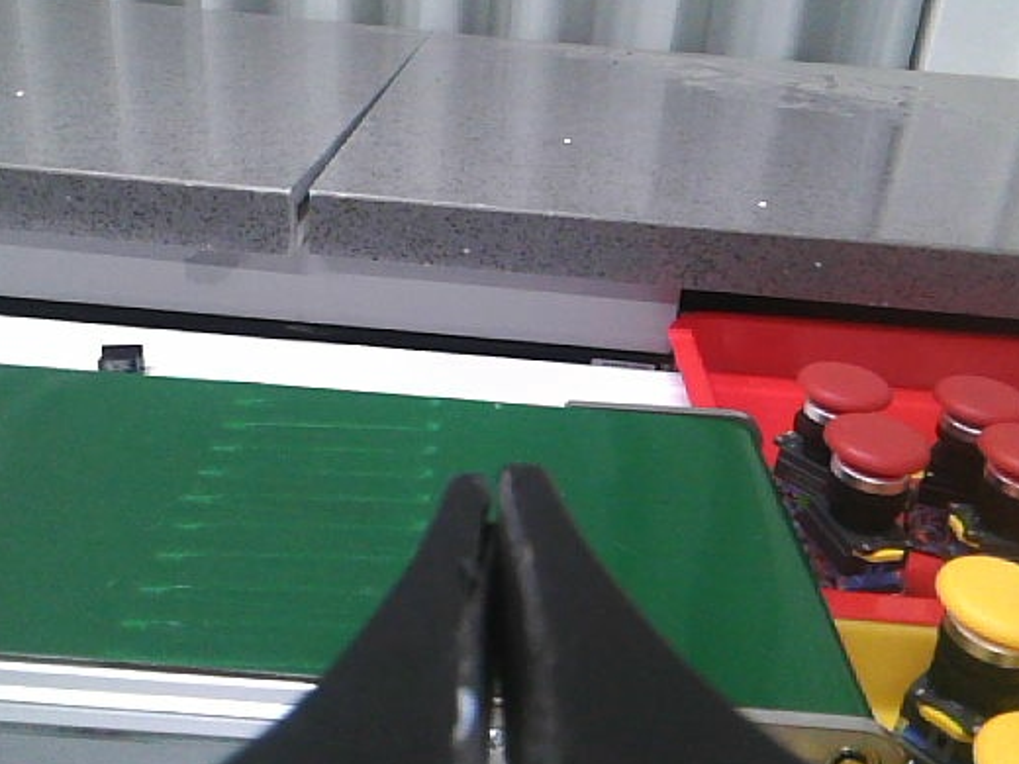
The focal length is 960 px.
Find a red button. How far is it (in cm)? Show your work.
Position in the image: (880, 447)
Edge pixels: (831, 446), (927, 446)
Span in pixels = 927 − 831 = 96 px
Actual span ≈ 3.5 cm
Depth = focal length × actual span / span in pixels = 960 × 3.5 / 96 = 35.0 cm
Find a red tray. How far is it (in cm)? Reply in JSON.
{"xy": [741, 363], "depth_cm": 56.4}
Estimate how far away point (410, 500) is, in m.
0.326
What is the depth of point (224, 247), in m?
0.546
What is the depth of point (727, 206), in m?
0.564
